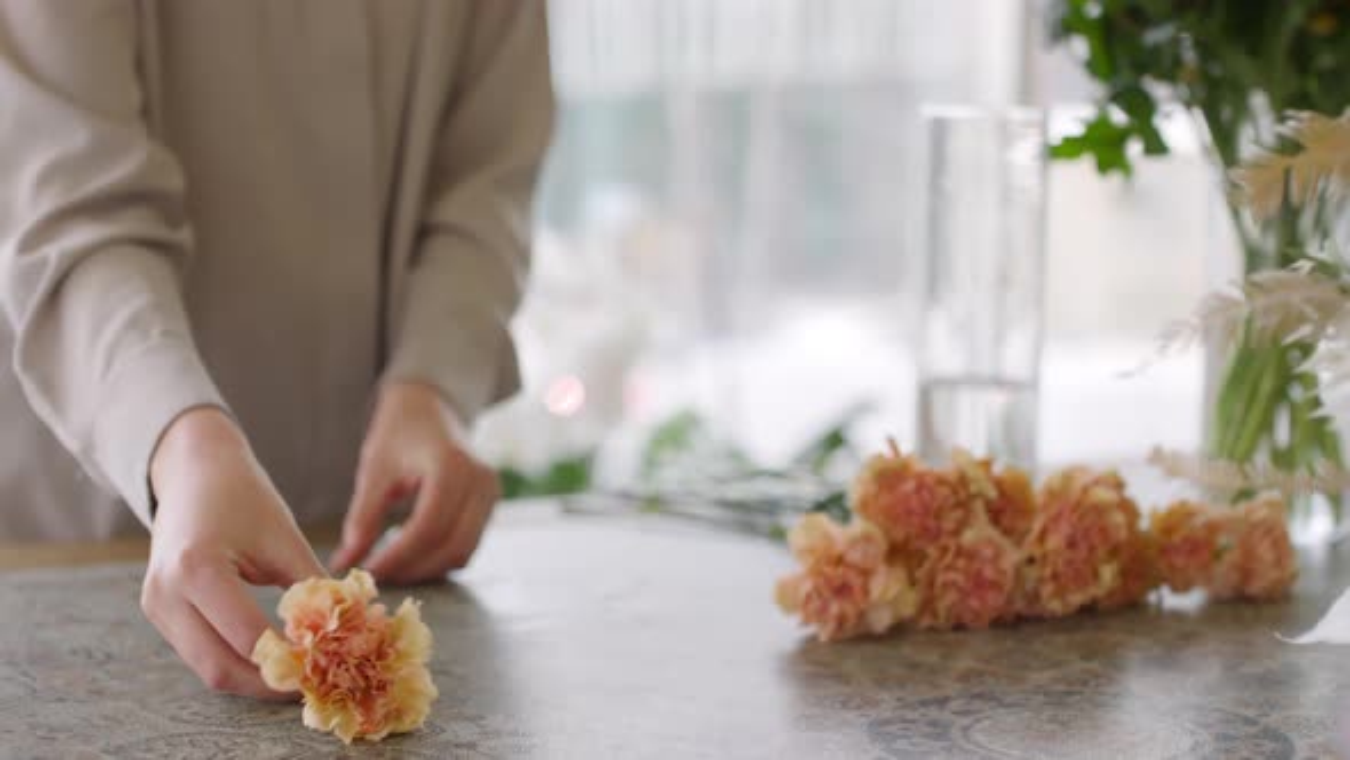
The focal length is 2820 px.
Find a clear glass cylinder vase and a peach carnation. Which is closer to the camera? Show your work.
Clear glass cylinder vase: pixel (982, 280), depth ≈ 167.1 cm
Peach carnation: pixel (351, 658), depth ≈ 123.2 cm
Compare the depths: 123.2 < 167.1
Closer: peach carnation
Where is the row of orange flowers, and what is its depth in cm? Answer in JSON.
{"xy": [1014, 550], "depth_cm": 147.6}
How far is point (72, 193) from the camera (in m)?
1.486
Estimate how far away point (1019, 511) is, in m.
1.477
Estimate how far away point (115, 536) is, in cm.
170.2
